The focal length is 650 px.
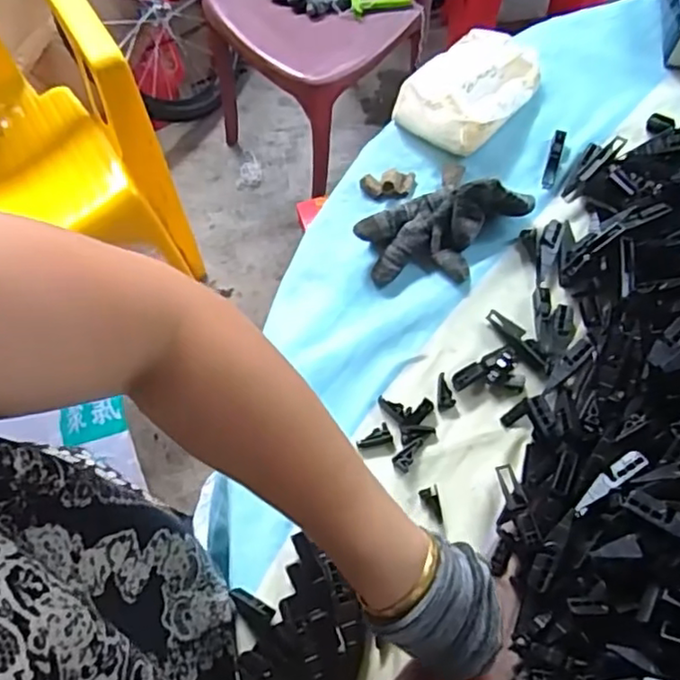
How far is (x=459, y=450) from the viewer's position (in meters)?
0.531

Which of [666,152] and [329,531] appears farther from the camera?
[666,152]

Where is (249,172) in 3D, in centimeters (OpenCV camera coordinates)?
(-23.7, -44.5, 175.1)

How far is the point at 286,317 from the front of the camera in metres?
0.592

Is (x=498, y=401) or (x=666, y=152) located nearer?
(x=498, y=401)

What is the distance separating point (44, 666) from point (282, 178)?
62.29 inches

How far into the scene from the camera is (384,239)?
1.980 ft

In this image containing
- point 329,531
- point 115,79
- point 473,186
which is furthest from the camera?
point 115,79

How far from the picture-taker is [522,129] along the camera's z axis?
67.0 cm

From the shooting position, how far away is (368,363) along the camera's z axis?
566 mm

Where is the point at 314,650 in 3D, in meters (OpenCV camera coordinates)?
(-0.017, 0.222, 0.468)

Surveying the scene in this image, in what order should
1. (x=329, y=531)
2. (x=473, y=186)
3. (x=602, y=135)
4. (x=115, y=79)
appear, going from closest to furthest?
(x=329, y=531) < (x=473, y=186) < (x=602, y=135) < (x=115, y=79)

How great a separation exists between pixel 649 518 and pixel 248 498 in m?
0.298

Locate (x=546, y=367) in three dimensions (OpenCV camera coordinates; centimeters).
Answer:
(17.9, 2.4, 55.1)

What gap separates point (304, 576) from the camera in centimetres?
48.5

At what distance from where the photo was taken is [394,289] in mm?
596

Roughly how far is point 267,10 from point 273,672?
1295 mm

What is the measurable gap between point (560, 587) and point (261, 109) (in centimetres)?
168.4

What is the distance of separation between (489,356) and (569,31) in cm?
42.1

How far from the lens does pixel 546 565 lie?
0.468 metres

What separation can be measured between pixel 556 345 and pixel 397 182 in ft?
0.733

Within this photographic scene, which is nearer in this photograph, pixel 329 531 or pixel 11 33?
pixel 329 531

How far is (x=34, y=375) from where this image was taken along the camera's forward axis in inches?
10.47
